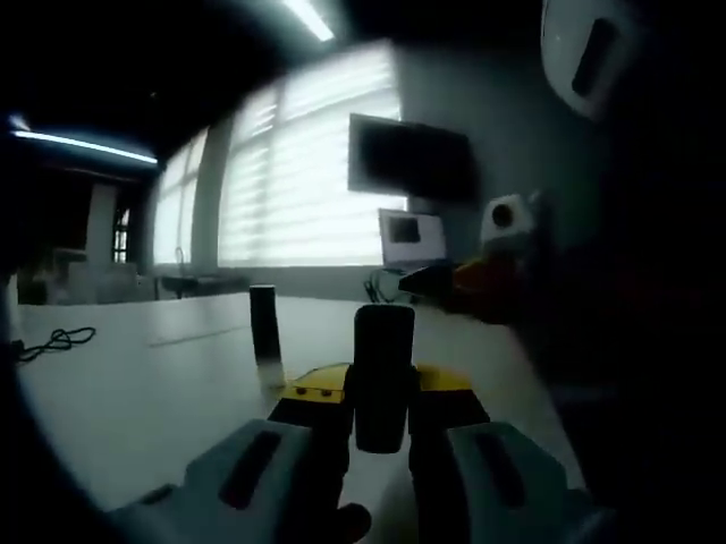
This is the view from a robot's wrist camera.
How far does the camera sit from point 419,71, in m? 1.228 metres, roughly.
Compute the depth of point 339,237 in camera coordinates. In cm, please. About 144.5 centimetres from the camera.
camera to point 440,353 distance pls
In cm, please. I'd say 35.0 centimetres.
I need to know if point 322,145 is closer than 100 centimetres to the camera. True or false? False
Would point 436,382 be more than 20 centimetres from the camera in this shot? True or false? False
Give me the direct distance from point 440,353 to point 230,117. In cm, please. 302.8 centimetres or so.
